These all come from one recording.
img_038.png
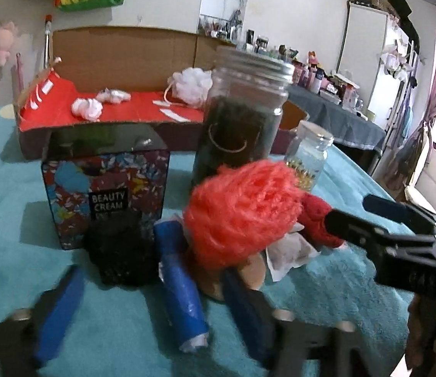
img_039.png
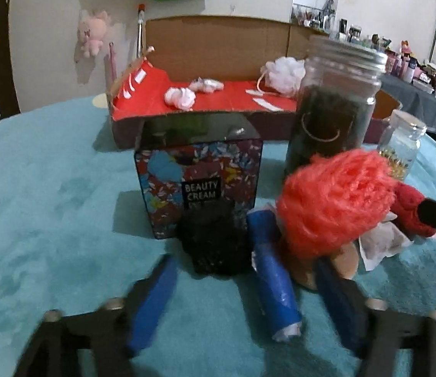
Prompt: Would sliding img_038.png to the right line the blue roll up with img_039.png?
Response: Yes

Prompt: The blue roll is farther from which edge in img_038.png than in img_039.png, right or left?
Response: Right

